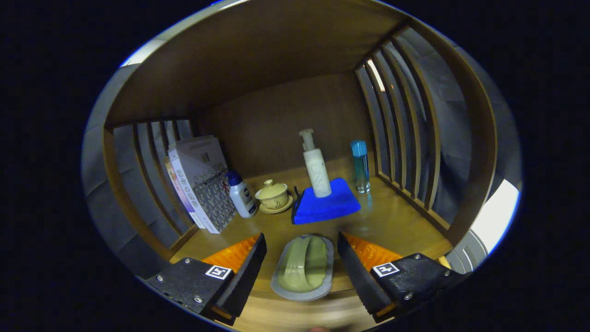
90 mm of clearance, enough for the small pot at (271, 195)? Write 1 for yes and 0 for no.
1

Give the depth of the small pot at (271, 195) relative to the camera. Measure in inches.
13.2 in.

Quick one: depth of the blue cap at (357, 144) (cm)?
31.4 cm.

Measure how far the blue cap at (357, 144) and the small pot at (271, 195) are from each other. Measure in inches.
9.2 in.

